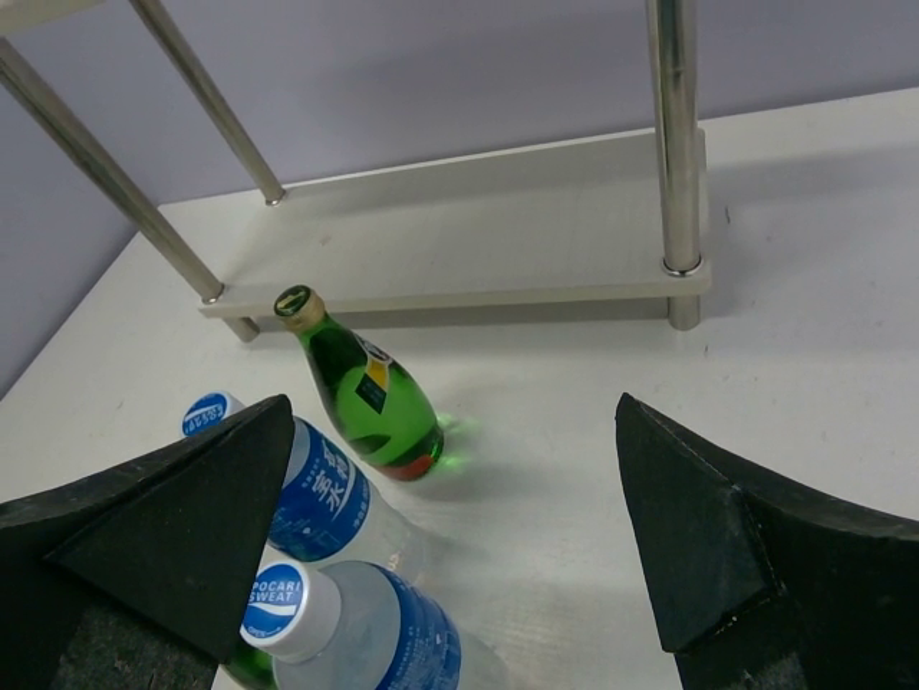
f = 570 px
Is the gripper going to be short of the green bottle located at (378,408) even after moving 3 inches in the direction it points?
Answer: Yes.
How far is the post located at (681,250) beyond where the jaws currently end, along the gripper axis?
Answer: Around 8.9 inches.
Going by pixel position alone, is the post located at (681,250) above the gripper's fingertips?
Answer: Yes.
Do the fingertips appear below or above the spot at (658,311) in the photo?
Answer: Below.
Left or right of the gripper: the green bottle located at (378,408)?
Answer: Left.
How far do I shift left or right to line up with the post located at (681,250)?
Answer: Right by 6.0 inches.
